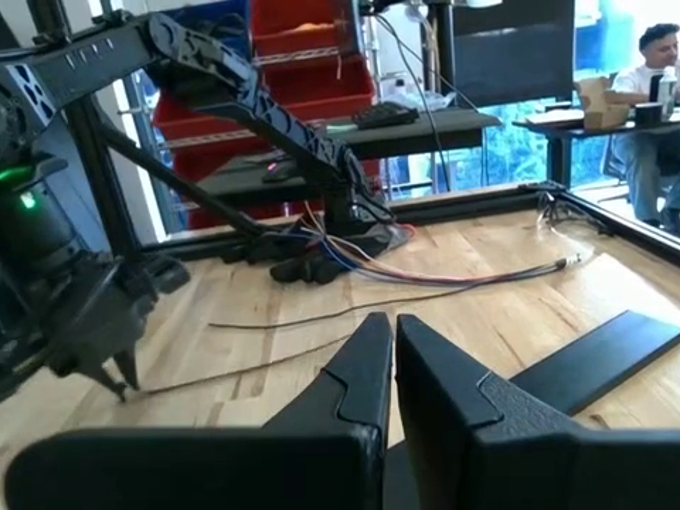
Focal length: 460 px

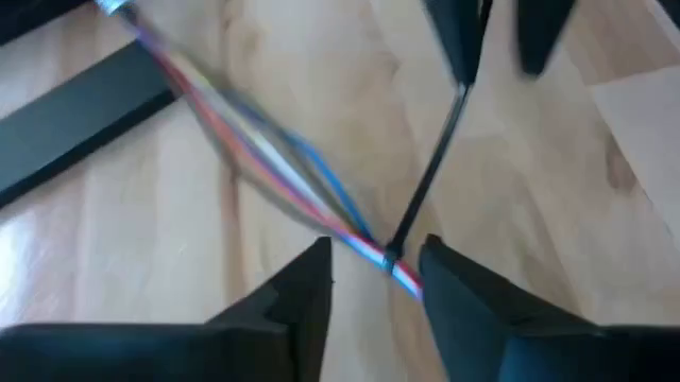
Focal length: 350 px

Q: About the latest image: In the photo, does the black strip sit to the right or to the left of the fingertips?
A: Left
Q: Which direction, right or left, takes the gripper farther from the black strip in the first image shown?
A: Left
